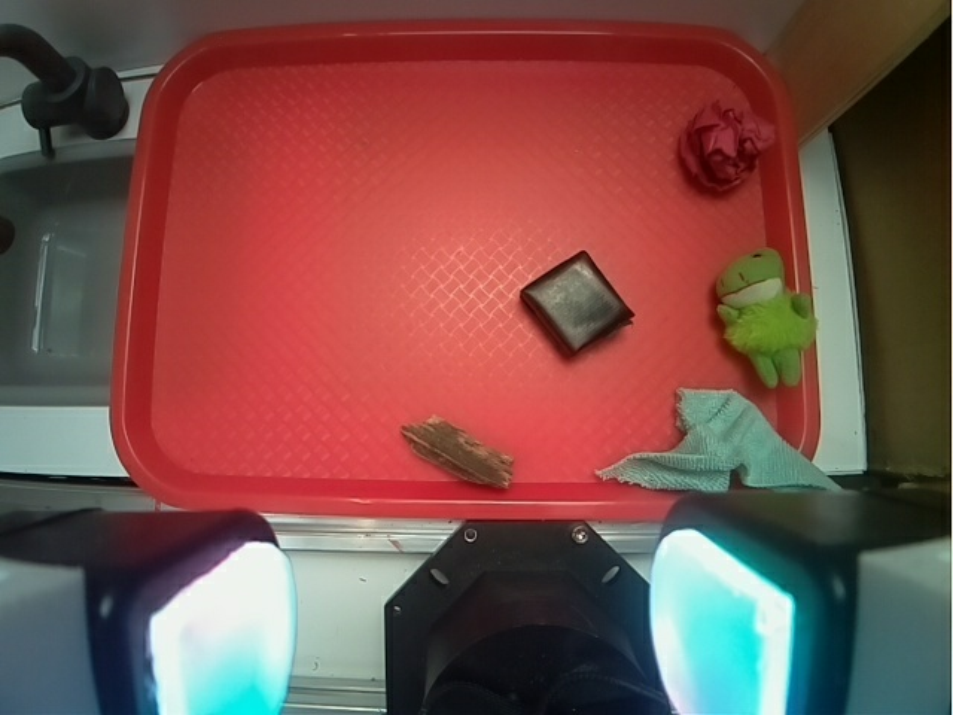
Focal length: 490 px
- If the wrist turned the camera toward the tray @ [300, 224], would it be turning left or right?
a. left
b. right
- a
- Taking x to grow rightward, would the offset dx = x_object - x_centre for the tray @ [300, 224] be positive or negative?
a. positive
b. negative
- b
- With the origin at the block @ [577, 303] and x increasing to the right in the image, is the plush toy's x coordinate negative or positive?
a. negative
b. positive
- b
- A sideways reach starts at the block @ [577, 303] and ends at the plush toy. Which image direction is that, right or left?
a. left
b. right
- b
